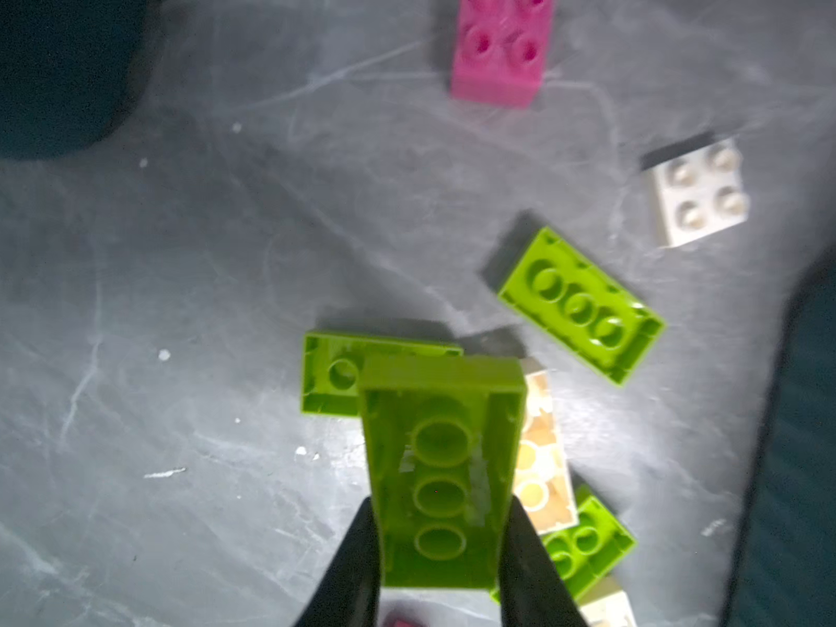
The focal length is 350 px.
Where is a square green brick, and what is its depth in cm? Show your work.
Location: (434, 541)
Edge pixels: (369, 470), (512, 473)
Apparent size = √((512 - 369)² + (473 - 470)²) = 143 px
Real size ≈ 2.9 cm
Distance from the camera = focal length × real size / apparent size = 350 × 2.9 / 143 = 7.1 cm
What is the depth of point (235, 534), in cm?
16.3
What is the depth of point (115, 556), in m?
0.163
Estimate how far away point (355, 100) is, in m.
0.139
